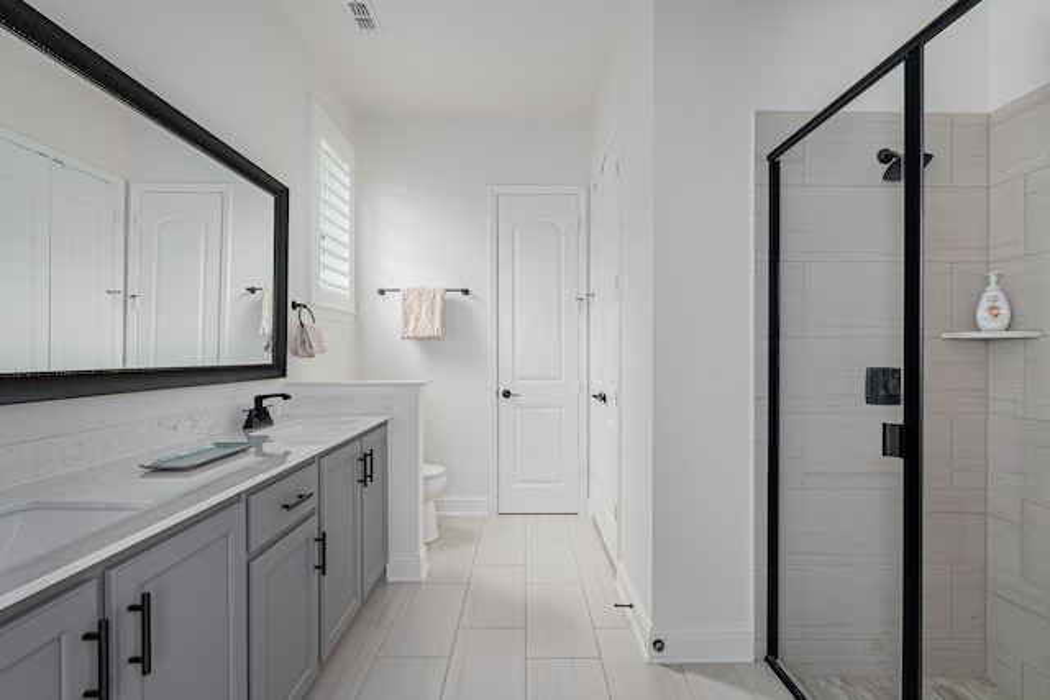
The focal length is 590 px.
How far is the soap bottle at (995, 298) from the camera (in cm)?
136.2
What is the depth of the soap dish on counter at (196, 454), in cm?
168.7
